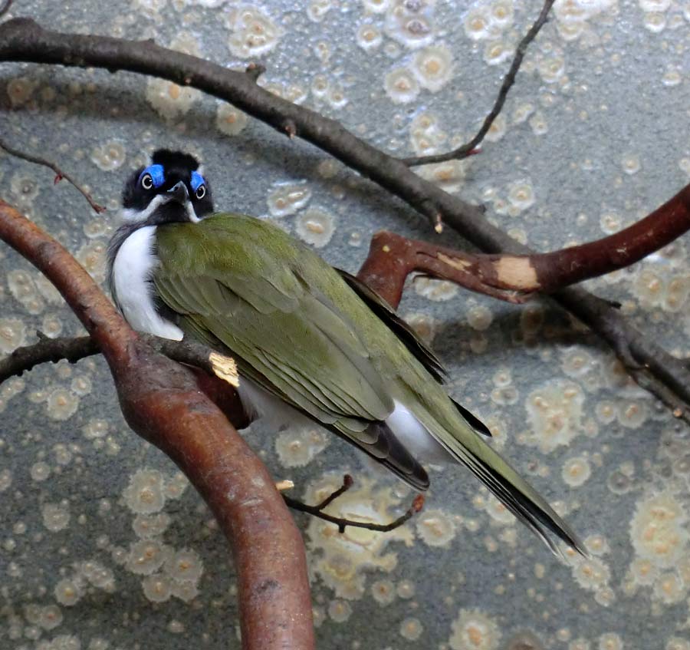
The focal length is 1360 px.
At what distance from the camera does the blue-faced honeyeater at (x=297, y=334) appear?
59.5 centimeters
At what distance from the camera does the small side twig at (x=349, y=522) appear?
64.4 centimeters
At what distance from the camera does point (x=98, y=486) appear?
71.3 centimeters
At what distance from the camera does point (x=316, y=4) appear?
77.5 centimeters
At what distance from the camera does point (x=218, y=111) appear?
76.7 centimeters
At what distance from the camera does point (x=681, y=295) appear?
74.9 centimeters
